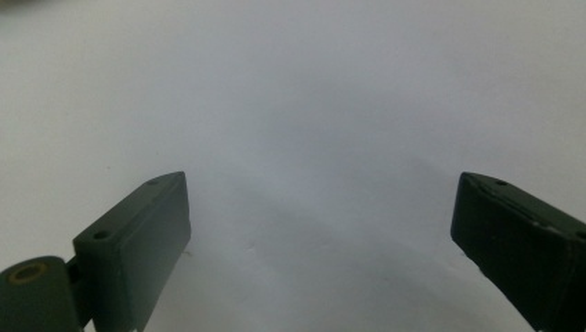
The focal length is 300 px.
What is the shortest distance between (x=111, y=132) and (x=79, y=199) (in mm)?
36

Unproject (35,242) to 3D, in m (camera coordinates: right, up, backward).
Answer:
(-0.108, -0.032, -0.125)

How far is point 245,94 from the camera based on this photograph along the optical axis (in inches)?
6.35

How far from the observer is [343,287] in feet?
0.397

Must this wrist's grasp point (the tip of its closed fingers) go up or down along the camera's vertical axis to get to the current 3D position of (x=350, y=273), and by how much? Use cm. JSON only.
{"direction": "down", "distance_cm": 3.8}

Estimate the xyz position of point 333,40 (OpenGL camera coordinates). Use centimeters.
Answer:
(2.5, 7.5, -18.1)

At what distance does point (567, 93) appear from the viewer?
0.170 meters

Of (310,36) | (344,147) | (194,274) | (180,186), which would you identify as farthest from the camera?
(310,36)

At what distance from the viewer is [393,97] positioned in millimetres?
164

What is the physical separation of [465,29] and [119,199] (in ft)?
0.724

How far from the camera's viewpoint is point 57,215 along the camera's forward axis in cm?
13.0

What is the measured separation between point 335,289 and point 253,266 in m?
0.034

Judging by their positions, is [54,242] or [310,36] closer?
[54,242]

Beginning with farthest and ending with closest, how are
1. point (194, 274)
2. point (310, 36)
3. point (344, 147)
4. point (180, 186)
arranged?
point (310, 36)
point (344, 147)
point (194, 274)
point (180, 186)

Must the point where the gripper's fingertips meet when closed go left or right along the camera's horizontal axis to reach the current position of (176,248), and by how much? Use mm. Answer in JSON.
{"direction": "left", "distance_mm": 43}

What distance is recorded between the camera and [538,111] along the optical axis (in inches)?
6.42

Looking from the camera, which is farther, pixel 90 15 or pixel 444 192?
pixel 90 15

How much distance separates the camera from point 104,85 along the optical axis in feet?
0.530

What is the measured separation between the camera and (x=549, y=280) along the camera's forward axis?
0.061 m

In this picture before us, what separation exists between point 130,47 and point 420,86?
168 millimetres

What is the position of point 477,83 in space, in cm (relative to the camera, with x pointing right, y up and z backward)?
(10.6, 4.7, -17.1)

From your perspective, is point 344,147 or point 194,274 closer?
point 194,274

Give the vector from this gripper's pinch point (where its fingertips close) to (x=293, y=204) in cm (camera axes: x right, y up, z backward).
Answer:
(-0.8, -1.1, -2.3)

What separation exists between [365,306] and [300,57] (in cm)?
13.3

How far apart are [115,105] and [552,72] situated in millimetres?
248

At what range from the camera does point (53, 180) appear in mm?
137

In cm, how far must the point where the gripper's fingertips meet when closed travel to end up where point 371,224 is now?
3.8
